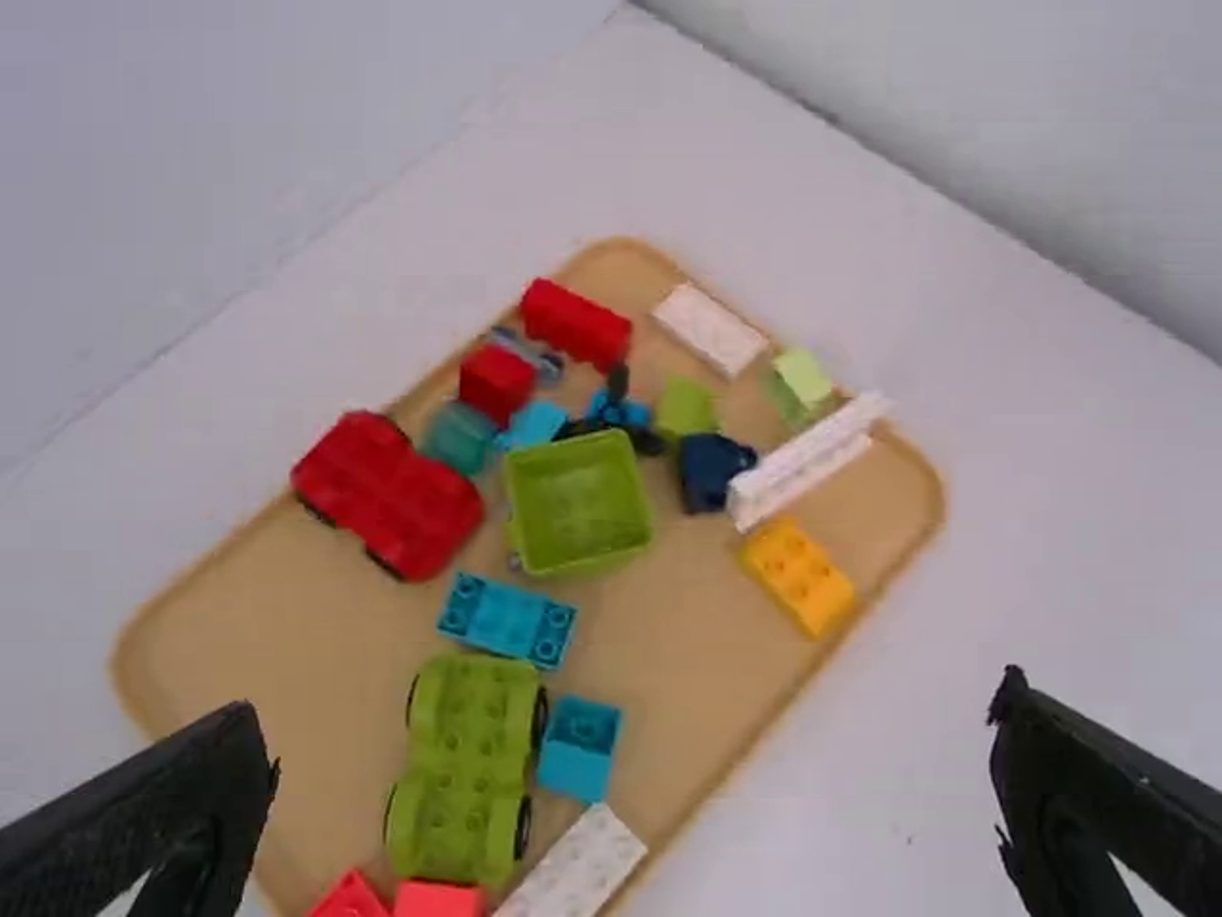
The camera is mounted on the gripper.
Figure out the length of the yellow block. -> Approx. 60 mm.
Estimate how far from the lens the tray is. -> Approx. 373 mm.
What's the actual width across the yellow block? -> Approx. 36 mm.
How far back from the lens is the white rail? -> Approx. 379 mm.
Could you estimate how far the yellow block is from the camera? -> Approx. 373 mm.
